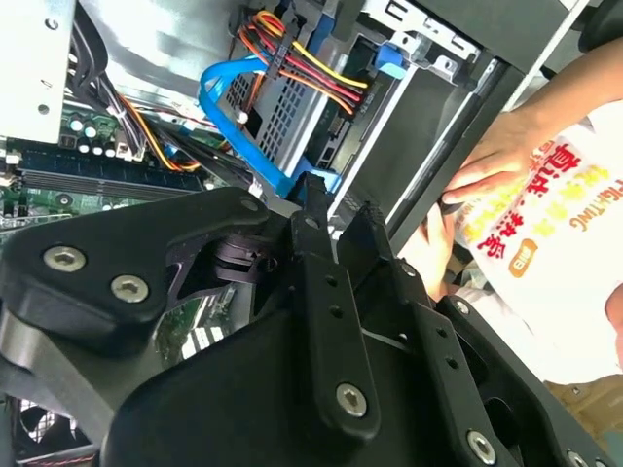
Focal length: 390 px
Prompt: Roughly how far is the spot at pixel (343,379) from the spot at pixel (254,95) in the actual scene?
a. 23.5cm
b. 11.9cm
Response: a.

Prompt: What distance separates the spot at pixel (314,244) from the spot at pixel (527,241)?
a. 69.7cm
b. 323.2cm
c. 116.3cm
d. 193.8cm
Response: a.

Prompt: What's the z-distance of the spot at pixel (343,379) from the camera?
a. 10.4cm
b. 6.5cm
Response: b.

